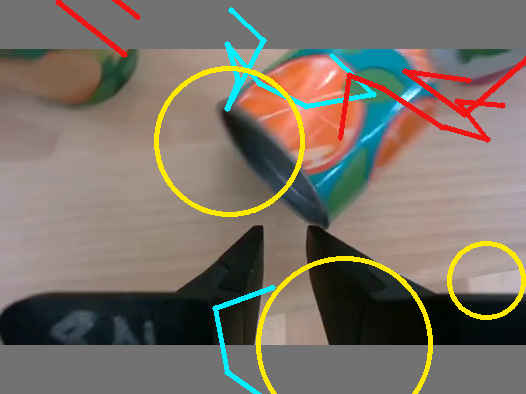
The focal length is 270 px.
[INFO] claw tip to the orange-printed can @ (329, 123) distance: 0.051 metres
